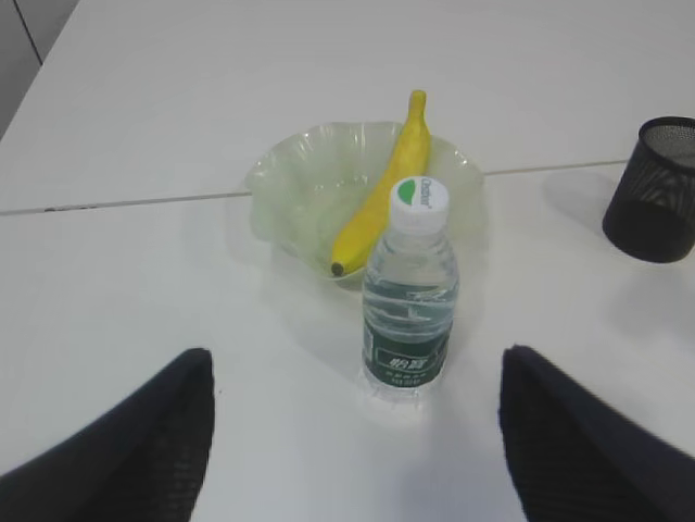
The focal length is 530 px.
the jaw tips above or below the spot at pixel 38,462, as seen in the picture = above
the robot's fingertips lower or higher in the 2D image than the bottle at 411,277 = lower
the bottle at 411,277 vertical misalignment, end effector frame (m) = 0.054 down
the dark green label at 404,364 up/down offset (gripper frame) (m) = 0.125 down
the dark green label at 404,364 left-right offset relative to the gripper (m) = 0.033 right
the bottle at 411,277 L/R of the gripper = right
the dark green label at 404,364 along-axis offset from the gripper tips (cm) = 19.5
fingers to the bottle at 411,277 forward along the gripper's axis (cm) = 17.5
